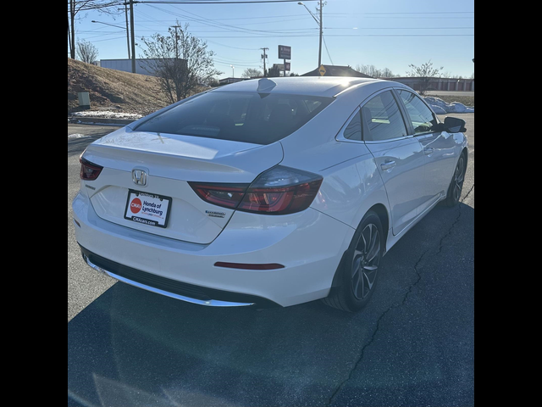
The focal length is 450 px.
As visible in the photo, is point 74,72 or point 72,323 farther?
point 74,72

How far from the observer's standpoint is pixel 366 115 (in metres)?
3.30

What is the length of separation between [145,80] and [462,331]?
32.1 m

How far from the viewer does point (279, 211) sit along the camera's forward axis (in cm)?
233

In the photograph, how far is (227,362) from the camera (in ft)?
8.50

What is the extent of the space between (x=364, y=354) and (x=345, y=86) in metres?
1.92

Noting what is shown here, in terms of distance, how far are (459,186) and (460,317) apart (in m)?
3.13

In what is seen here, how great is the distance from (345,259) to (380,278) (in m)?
1.10

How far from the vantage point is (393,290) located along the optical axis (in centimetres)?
354

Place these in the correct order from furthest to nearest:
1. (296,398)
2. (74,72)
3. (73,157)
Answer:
(74,72) > (73,157) > (296,398)

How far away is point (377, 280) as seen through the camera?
3.39m

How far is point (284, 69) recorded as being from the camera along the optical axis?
34.4m

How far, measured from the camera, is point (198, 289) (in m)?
2.44

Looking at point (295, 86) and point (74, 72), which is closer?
point (295, 86)

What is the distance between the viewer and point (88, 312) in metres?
3.10

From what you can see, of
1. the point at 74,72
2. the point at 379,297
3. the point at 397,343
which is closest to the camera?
the point at 397,343

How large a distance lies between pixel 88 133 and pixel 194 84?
20.1 ft

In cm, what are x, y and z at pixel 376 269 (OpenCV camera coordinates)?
(78, 49, 333)

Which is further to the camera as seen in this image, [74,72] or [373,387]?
[74,72]

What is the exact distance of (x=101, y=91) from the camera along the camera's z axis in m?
23.5

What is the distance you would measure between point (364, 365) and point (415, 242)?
2278 mm

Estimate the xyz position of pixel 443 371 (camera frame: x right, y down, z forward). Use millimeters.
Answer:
(975, 951, 2545)

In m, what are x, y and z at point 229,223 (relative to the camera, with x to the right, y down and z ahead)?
(-0.21, 0.10, 2.33)
